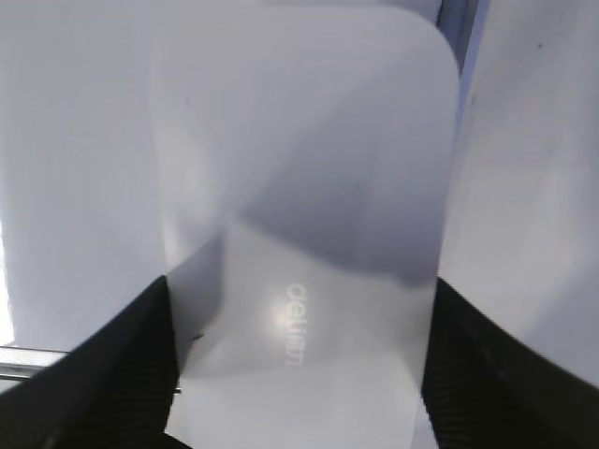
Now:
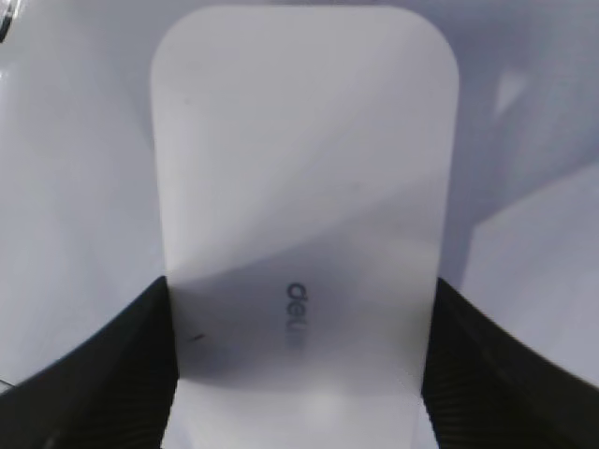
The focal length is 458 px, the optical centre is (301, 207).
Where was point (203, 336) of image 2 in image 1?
moved
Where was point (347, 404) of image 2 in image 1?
out of view
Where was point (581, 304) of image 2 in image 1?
[144, 70]
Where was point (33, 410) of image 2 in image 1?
on the gripper
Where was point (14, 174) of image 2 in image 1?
out of view
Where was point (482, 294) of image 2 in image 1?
[73, 97]
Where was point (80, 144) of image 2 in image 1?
out of view
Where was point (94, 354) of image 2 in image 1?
on the gripper
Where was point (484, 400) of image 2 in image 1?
on the gripper
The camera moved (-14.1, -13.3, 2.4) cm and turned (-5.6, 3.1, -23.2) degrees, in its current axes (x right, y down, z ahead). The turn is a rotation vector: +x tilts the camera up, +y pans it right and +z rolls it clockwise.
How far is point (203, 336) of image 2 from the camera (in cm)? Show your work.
Same point in image 1: it moved, so can't triangulate
Depth by eye ≈ 10.7 cm
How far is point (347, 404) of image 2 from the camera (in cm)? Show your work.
Same point in image 1: out of view, so can't triangulate
Depth by eye ≈ 11.4 cm
